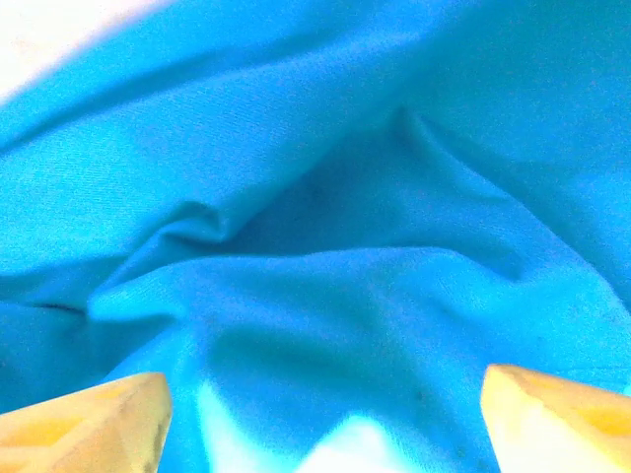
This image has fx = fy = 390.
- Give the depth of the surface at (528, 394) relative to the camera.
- Looks like 74 millimeters.
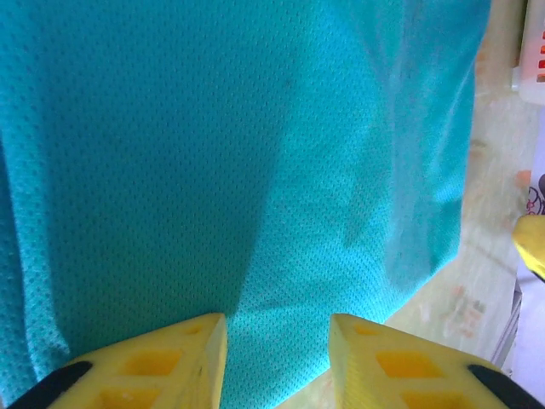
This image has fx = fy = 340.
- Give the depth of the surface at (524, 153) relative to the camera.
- Looks like 378 millimeters.
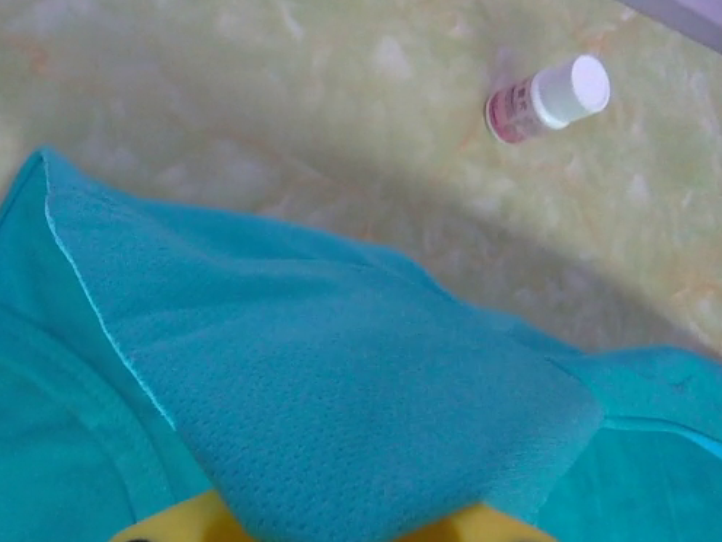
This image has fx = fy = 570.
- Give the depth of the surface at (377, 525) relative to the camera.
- Looks like 69 millimeters.
